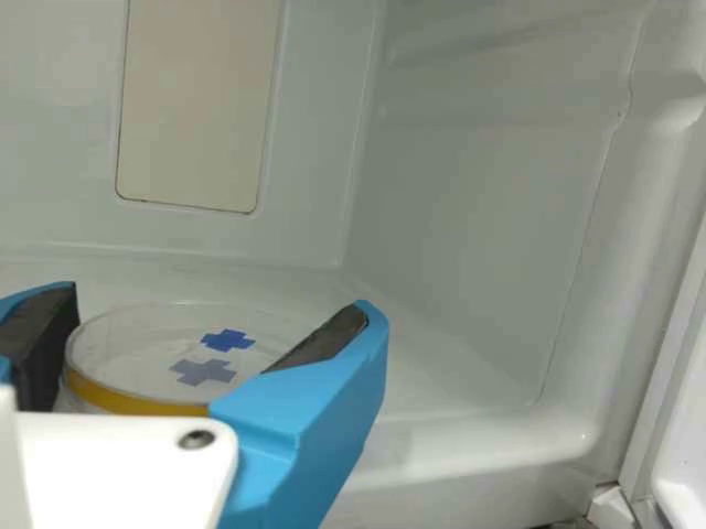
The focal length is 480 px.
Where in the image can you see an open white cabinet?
474,220
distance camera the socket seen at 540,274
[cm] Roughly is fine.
Not in view.
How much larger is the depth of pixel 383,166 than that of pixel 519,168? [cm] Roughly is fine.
11
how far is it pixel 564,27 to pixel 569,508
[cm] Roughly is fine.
21
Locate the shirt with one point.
No shirt visible.
